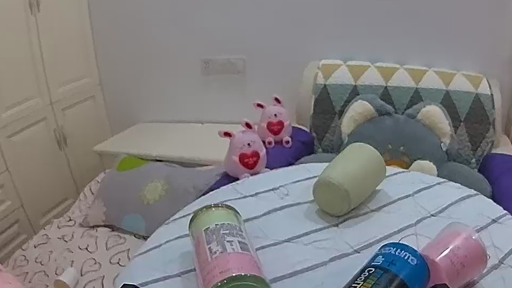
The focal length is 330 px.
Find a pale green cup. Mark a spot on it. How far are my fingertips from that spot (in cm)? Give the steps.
Where the fingertips would meet: pixel (282, 277), depth ~ 13.1 cm
Pale green cup: pixel (348, 186), depth ~ 42.8 cm
Ahead = object depth - fingertip depth = 42.8 - 13.1 = 29.7 cm
Right of the fingertips ~ 8.5 cm
Down from the fingertips ~ -4.1 cm
Distance = sqrt(ahead**2 + right**2 + down**2) = sqrt(29.7**2 + 8.5**2 + (-4.1)**2) = 31.2 cm
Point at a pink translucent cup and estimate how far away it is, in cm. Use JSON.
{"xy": [455, 254], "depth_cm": 28.9}
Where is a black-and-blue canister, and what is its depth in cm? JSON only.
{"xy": [374, 285], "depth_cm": 26.0}
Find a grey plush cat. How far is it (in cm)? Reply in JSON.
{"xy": [403, 139], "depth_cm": 93.5}
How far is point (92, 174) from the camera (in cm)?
182.1
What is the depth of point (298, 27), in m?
1.221
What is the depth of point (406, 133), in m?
0.933
